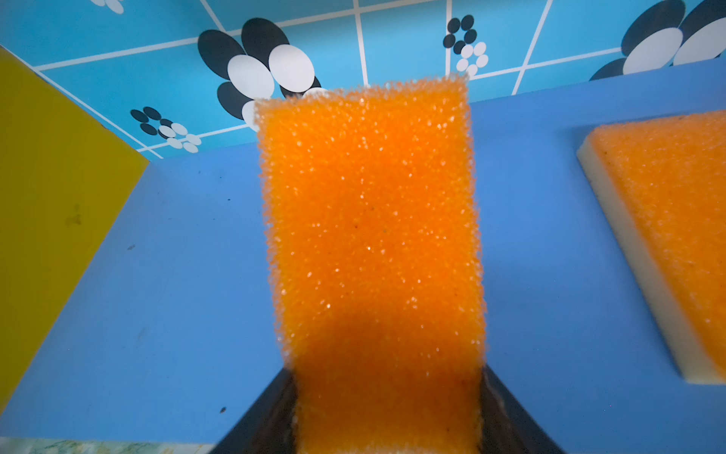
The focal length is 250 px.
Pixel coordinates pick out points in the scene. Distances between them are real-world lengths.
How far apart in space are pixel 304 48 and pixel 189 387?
1.111ft

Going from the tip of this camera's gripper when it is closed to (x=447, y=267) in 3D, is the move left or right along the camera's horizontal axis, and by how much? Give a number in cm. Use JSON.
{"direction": "right", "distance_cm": 2.2}

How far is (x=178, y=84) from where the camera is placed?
0.34m

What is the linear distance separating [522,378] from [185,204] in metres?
0.26

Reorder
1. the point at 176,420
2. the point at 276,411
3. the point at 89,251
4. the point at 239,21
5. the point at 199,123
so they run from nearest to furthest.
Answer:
the point at 276,411, the point at 176,420, the point at 89,251, the point at 239,21, the point at 199,123

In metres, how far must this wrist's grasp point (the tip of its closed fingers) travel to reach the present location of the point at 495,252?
0.09

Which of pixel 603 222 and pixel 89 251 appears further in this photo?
pixel 89 251

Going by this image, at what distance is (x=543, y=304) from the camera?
0.13 m

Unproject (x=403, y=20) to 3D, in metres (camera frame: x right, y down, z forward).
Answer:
(0.032, -0.220, 0.297)

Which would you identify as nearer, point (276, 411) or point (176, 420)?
point (276, 411)

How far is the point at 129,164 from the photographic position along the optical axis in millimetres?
231

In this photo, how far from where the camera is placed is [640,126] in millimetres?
146

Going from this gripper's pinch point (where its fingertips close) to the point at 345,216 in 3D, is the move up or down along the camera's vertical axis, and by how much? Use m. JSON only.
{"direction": "up", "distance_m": 0.052}

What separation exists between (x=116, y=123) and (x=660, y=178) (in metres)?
0.61

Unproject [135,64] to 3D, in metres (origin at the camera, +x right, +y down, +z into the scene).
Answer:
(-0.303, -0.185, 0.318)

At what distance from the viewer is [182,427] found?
12.9cm

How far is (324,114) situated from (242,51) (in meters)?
0.32

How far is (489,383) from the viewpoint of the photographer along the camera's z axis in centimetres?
7.6

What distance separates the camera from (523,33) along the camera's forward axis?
0.31m

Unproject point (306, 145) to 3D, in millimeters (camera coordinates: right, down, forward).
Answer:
(-23, -24, 84)

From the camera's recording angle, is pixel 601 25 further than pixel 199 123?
No

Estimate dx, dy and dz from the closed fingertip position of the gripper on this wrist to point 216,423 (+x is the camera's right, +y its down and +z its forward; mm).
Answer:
(-80, 43, 32)

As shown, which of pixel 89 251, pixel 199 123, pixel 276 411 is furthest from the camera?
pixel 199 123

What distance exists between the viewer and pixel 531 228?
0.15 m

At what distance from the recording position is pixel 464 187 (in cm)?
8.1

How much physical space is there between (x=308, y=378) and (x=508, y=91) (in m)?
0.41

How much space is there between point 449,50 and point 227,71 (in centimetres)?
28.9
